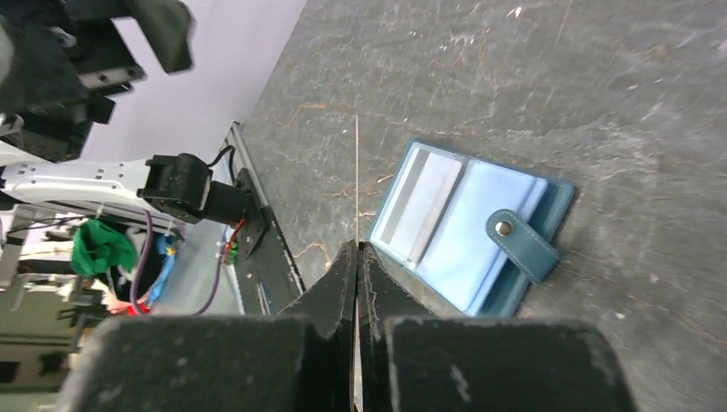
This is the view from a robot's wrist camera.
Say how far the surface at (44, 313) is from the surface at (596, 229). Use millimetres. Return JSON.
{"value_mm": 5356}
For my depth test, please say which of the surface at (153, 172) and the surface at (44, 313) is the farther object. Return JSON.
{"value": "surface at (44, 313)"}
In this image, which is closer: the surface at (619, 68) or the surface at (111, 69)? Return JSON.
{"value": "surface at (619, 68)"}
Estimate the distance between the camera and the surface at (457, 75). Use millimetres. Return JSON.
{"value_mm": 325}
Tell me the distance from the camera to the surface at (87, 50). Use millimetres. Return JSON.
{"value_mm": 270}
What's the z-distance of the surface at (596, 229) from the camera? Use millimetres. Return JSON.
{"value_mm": 205}
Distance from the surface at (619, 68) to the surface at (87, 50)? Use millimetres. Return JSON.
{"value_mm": 362}
